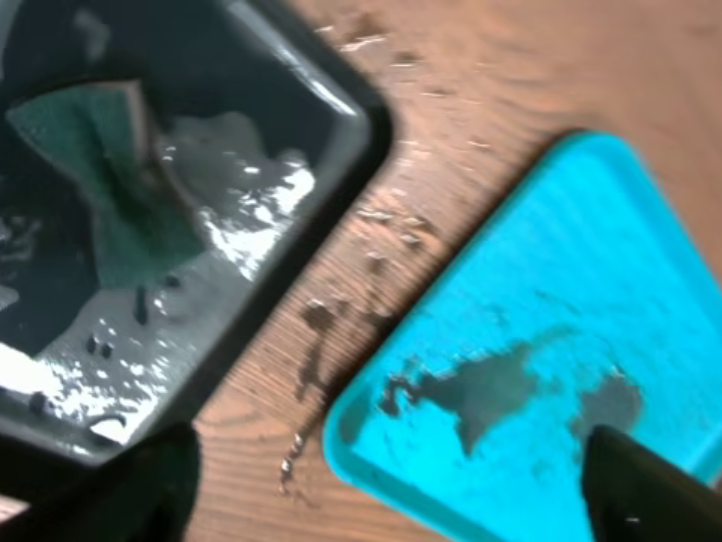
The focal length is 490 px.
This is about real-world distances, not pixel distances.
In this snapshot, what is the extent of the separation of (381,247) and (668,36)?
0.814 ft

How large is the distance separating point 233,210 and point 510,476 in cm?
31.5

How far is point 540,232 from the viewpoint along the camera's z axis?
0.34m

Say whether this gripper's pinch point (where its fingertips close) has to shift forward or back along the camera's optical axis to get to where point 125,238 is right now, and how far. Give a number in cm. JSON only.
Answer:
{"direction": "forward", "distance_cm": 15.7}

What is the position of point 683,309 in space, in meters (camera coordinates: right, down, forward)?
(0.280, 0.033, 0.404)

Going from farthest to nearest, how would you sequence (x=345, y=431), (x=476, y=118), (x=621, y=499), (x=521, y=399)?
(x=521, y=399)
(x=345, y=431)
(x=476, y=118)
(x=621, y=499)

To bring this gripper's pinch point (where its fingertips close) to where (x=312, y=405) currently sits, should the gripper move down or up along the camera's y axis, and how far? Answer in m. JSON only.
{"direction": "down", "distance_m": 0.056}

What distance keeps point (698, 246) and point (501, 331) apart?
19.6 centimetres

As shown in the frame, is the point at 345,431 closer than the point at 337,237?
No

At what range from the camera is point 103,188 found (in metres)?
0.24

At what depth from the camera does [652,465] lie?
0.233 feet

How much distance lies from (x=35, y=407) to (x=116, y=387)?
1.59 inches

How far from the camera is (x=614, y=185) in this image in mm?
341

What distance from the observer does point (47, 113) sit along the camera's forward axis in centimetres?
22.4

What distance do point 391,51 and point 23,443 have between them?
0.965ft

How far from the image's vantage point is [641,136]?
341 mm

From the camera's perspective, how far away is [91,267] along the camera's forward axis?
26.0 centimetres

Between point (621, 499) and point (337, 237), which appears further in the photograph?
point (337, 237)

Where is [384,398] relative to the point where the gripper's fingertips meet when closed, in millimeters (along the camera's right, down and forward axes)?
(12, 55, 246)

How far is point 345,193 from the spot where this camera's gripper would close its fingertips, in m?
0.21

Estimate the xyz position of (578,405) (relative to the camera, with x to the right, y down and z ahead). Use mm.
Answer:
(184, 114, 401)

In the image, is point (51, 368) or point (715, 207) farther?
point (715, 207)

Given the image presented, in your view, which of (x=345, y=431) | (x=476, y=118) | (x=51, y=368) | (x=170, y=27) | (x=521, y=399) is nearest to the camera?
(x=170, y=27)

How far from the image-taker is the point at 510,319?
1.152ft

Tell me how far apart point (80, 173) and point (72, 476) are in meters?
0.17

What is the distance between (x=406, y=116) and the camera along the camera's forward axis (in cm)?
28.8

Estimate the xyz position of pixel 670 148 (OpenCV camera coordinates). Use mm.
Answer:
(233, -92, 352)
